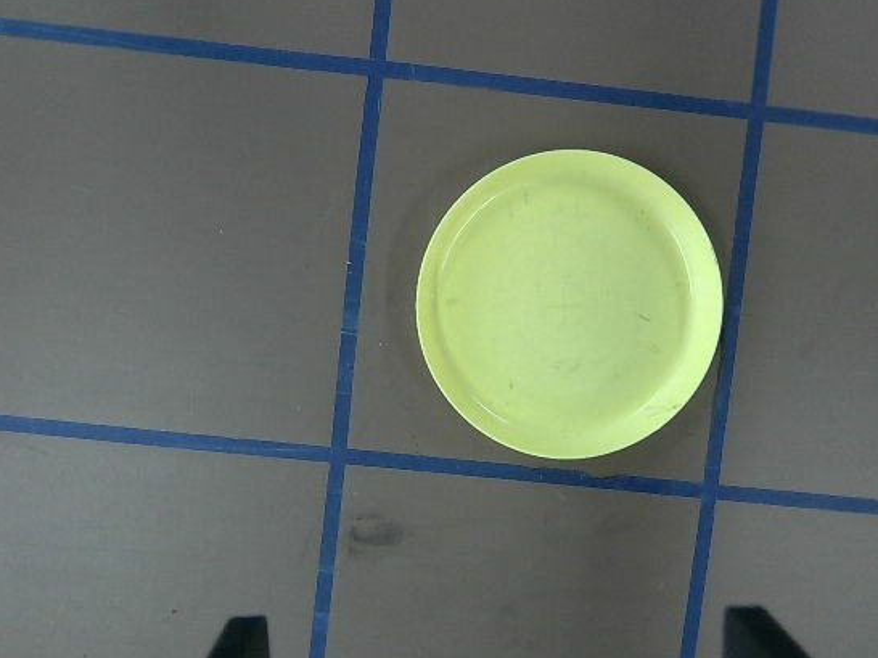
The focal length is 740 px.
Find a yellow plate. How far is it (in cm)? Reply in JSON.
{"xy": [568, 304], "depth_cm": 46.0}
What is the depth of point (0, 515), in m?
0.462
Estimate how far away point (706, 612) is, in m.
0.482
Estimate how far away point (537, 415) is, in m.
0.464
